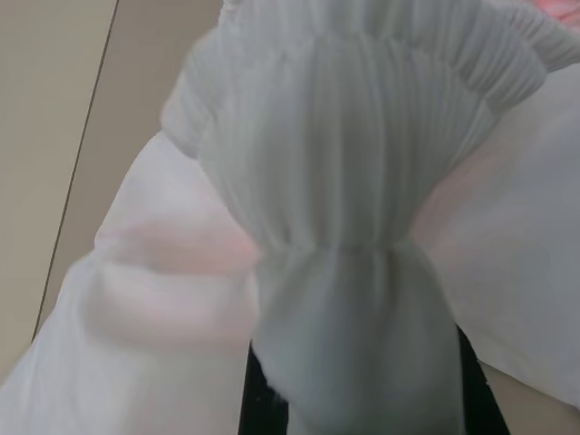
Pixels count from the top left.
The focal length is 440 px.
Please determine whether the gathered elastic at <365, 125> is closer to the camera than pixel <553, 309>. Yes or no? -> Yes
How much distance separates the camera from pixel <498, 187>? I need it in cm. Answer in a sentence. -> That's 14.2 cm.
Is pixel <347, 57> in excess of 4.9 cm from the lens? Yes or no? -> Yes
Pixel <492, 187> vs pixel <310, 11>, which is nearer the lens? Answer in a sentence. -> Pixel <310, 11> is nearer the lens.
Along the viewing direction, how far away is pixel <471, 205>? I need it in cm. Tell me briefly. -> Approximately 13.6 cm.
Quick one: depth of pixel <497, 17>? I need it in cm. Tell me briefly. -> Looks like 6.9 cm.
